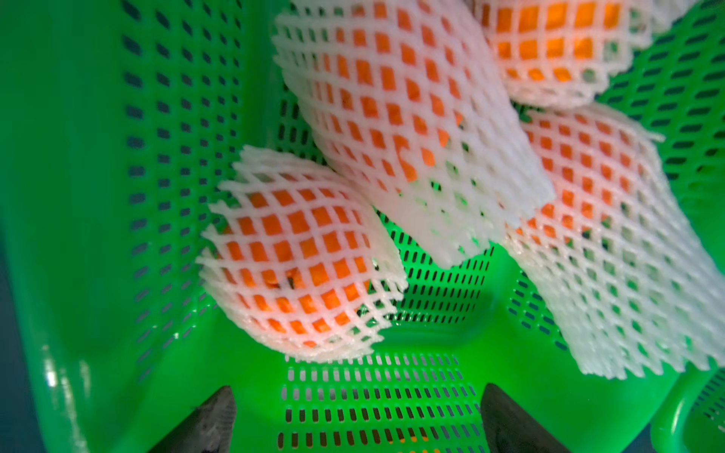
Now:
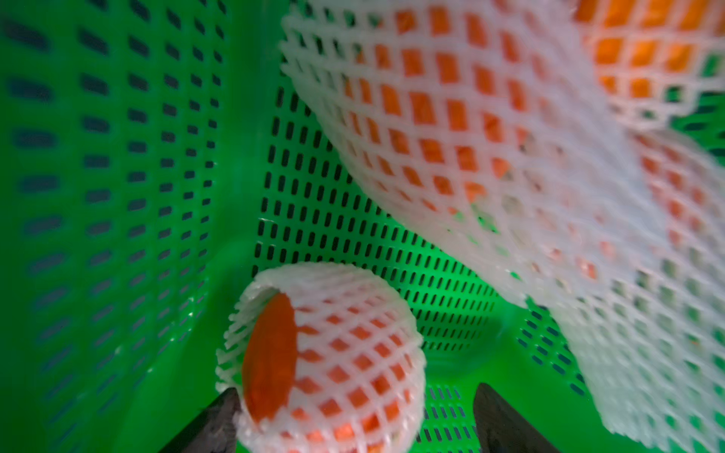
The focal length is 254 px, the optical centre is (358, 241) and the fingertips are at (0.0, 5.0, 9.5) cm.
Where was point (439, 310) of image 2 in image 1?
[434, 285]
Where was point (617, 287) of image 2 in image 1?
[568, 241]
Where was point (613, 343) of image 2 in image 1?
[573, 291]
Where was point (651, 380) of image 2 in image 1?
[605, 319]
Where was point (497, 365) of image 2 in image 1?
[491, 332]
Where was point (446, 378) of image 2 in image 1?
[444, 347]
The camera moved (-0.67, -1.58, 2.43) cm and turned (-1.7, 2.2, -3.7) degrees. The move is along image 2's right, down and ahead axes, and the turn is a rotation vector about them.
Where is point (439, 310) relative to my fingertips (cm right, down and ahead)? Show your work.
In image 1: (434, 285)
Lens distortion: small, but non-square pixels can throw off triangulation
Depth ≈ 17.3 cm
Right of the camera ≈ 5.5 cm
Down from the camera ≈ 4.4 cm
From the fingertips = (right, down, depth) - fingertips = (5.5, 4.4, 17.3) - (0.0, 5.0, 9.5) = (5.5, -0.6, 7.8) cm
Between the fingers? no
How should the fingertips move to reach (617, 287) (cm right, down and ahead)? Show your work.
In image 1: (568, 241)
Lens distortion: small
Without the rotation = (568, 241) rotated by (1.7, -2.2, 3.7) degrees = (552, 246)
Parallax in x = 552 - 617 = -65 px
Pixels from centre = 552 - 358 = 194 px
Depth = (focal length * move right - pixels from centre * move ahead) / parallax = (254 * (-0.67) - 194 * 2.43) / (-65) = (-170.18 - 471.42) / (-65) = -641.6 / (-65) = 9.9 cm
Right of the camera ≈ 10.1 cm
Down from the camera ≈ 1.6 cm
From the fingertips = (right, down, depth) - fingertips = (10.1, 1.6, 9.9) - (0.0, 5.0, 9.5) = (10.1, -3.4, 0.4) cm
Between the fingers? no
